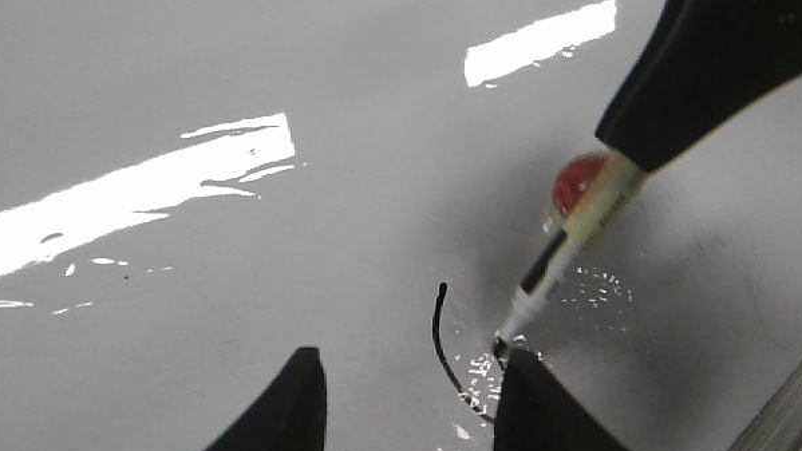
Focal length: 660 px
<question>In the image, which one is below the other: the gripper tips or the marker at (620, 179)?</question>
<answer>The gripper tips</answer>
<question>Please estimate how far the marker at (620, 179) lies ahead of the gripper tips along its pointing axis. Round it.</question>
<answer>12 cm</answer>
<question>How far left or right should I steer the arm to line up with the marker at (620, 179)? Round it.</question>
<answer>Right: 8 cm</answer>
